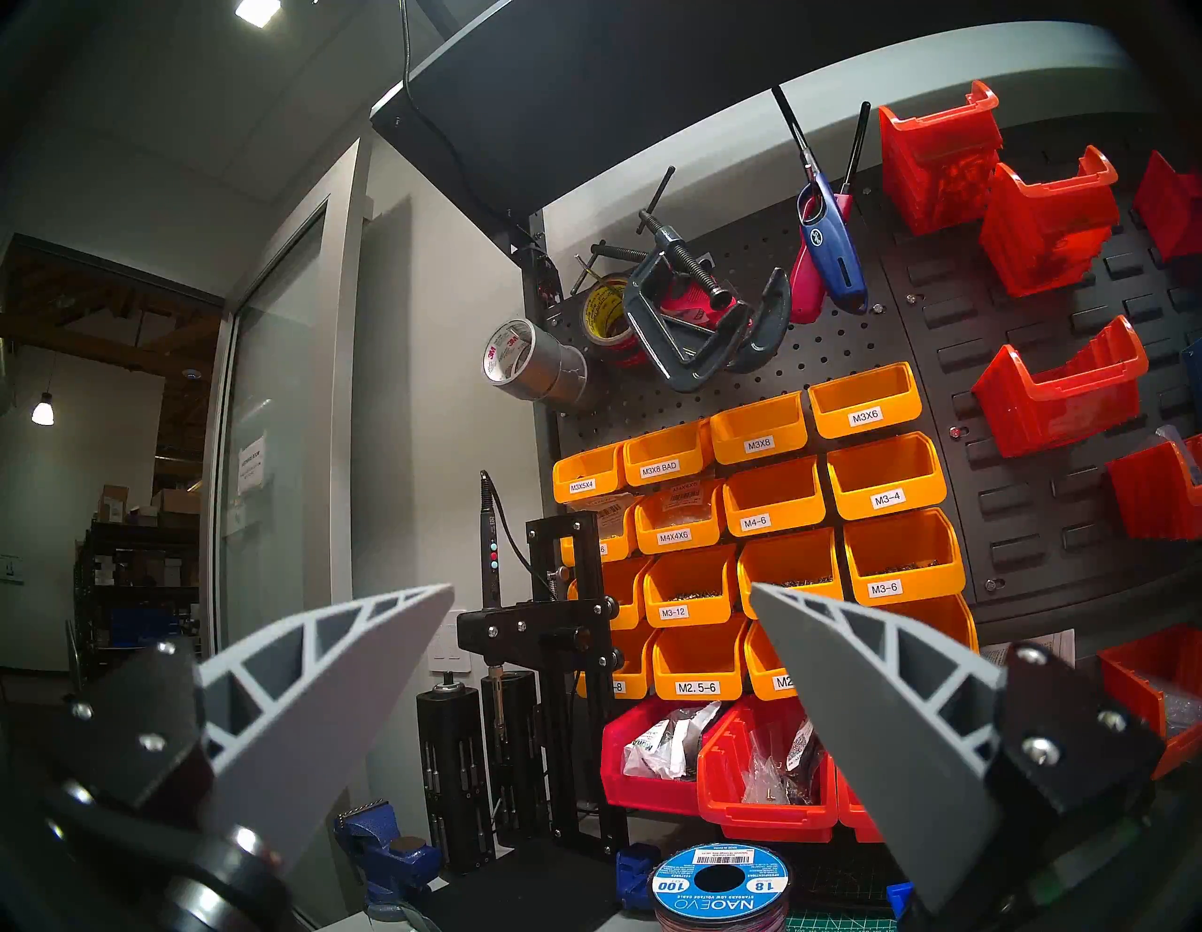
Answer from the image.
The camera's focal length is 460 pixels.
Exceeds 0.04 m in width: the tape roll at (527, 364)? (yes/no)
Yes
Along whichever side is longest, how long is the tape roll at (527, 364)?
0.160 m
